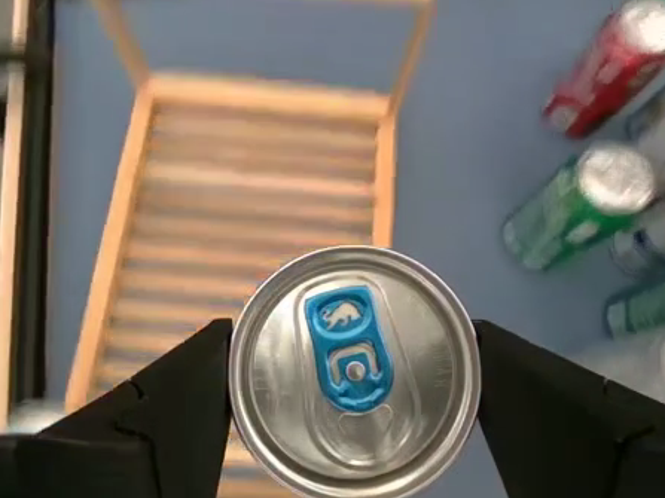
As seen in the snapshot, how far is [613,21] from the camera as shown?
0.439 metres

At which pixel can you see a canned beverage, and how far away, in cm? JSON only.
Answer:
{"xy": [357, 376], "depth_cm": 9.7}

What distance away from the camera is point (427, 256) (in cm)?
46.4

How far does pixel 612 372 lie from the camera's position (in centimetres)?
33.4

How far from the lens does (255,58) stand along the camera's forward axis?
53.6 centimetres

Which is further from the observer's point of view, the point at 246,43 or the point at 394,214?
the point at 246,43

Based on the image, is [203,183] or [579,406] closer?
[579,406]

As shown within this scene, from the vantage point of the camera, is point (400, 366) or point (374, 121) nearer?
point (400, 366)

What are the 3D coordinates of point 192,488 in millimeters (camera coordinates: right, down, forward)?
(-23, 39, 76)

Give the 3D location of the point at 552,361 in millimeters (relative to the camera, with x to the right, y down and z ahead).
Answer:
(38, 20, 84)

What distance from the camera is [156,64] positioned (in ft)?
1.716

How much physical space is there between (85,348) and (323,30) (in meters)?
0.423

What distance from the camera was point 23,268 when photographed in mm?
410

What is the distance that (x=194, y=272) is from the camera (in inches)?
17.15

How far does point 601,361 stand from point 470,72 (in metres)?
0.343

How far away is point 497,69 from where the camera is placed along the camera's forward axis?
1.825 feet

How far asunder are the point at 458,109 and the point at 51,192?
1.407ft

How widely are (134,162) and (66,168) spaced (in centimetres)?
7.7
